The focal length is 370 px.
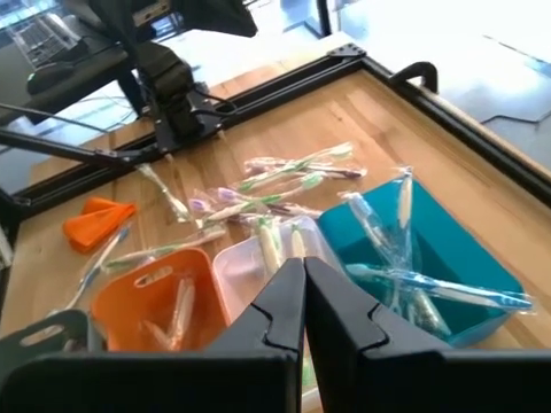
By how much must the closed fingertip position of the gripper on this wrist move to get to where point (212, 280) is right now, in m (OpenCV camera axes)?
(-0.082, 0.067, 0.319)

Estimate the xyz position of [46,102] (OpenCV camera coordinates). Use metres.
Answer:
(-0.552, -0.250, 0.883)

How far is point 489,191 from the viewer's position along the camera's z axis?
0.47 metres

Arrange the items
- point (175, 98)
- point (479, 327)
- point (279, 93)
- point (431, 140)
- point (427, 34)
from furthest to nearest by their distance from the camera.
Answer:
1. point (427, 34)
2. point (279, 93)
3. point (175, 98)
4. point (431, 140)
5. point (479, 327)

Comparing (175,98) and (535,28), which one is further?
(535,28)

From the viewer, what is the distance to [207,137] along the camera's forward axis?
0.70 meters

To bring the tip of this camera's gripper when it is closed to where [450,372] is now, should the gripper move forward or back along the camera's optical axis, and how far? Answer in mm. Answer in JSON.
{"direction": "back", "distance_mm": 74}

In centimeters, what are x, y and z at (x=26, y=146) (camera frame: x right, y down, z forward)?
(-41.2, -10.0, 60.7)

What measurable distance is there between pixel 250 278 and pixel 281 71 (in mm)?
506

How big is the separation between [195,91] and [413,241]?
1.755ft

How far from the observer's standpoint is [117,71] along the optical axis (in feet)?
3.16

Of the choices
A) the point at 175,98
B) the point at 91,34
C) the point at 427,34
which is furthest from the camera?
the point at 427,34

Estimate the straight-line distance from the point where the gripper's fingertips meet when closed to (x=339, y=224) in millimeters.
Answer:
332

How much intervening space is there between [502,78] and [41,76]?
6.676ft

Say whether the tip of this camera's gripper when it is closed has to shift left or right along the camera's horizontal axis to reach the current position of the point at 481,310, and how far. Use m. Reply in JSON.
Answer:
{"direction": "right", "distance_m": 0.199}

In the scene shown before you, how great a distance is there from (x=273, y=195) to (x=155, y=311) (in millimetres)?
231

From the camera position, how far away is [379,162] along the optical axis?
55.3 centimetres

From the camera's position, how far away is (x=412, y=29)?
2457 mm

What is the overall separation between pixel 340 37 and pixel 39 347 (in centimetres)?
79.7

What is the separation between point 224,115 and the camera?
2.333ft

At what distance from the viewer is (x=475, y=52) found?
6.924ft

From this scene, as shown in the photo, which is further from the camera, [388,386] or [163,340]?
[163,340]

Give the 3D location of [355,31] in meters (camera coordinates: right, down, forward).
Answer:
(0.568, -1.249, 2.642)

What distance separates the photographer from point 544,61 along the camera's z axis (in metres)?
1.90

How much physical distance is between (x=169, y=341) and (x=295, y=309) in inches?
15.64

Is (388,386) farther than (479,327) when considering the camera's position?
No

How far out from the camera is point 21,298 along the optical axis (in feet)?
1.81
